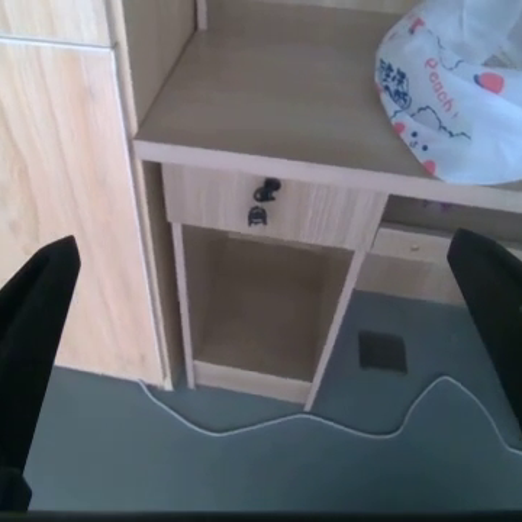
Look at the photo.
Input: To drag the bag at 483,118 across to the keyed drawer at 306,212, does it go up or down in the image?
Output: Down
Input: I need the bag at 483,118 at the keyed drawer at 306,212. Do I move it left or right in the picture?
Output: Left
